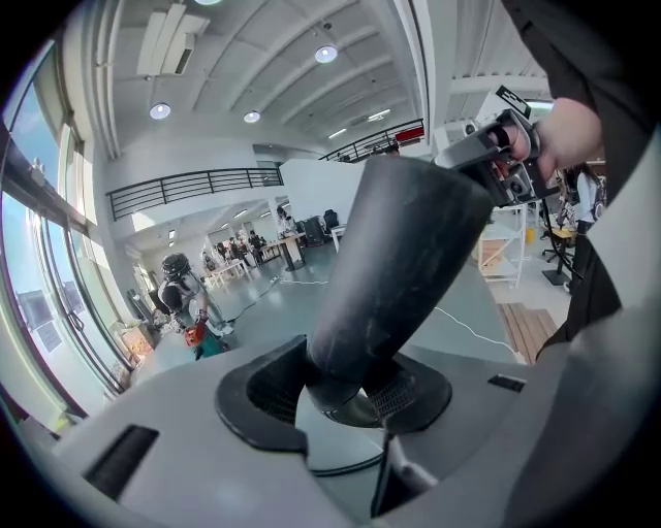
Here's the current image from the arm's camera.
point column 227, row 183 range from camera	4.47 meters.
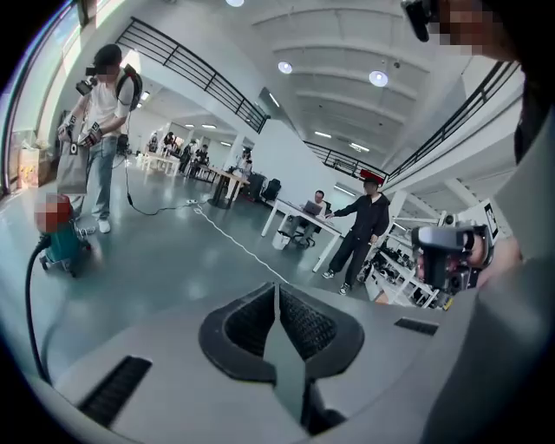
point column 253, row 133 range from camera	5.21 meters.
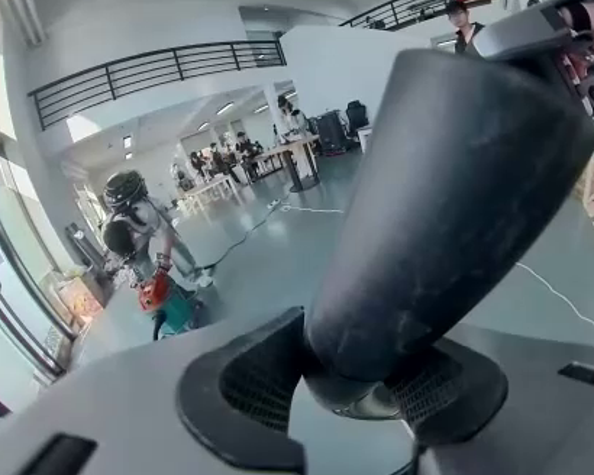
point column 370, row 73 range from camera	3.87 meters.
